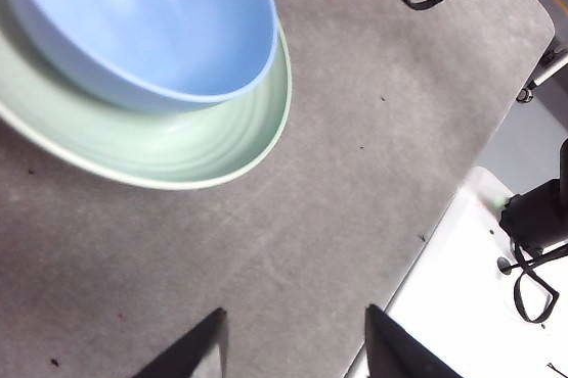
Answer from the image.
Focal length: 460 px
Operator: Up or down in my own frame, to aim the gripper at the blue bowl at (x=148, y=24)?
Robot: up
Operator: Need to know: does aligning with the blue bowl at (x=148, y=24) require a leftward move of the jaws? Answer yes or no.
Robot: yes
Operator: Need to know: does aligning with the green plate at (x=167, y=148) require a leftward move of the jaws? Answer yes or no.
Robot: yes
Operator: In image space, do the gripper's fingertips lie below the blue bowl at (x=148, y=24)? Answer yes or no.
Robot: yes
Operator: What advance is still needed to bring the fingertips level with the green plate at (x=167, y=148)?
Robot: about 8.4 in
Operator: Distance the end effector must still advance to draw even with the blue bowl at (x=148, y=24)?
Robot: about 9.1 in
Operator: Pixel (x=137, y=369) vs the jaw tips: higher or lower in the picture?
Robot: lower
